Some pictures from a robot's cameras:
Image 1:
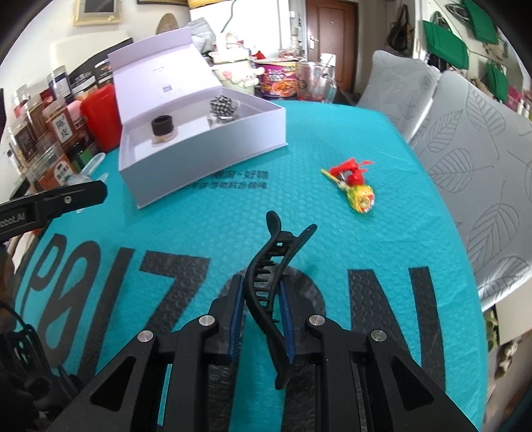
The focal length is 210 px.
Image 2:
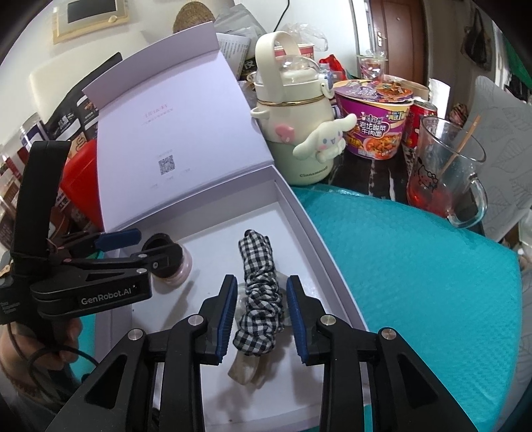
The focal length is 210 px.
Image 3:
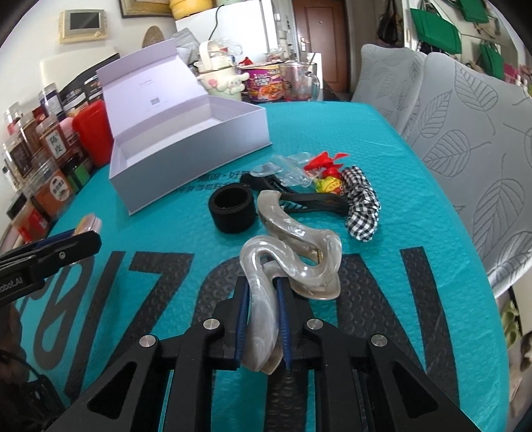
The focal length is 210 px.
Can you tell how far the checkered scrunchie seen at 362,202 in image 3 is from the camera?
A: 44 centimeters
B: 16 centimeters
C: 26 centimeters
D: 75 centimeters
B

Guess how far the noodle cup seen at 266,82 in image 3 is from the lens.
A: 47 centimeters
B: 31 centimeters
A

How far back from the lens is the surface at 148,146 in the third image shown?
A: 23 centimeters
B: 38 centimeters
B

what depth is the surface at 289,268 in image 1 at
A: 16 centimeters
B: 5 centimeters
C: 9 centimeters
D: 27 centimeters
A

